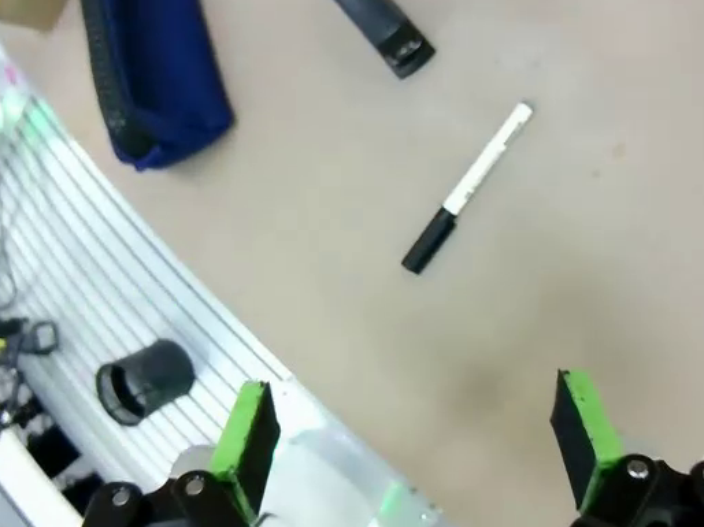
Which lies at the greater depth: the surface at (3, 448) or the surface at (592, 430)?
The surface at (3, 448).

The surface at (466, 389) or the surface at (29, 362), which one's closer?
The surface at (466, 389).

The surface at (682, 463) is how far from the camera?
Around 12.0 inches.

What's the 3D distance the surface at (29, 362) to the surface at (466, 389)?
Around 28.2 inches.

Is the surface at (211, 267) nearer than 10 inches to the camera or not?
No.

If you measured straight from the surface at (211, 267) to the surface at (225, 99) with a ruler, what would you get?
Around 5.3 inches.

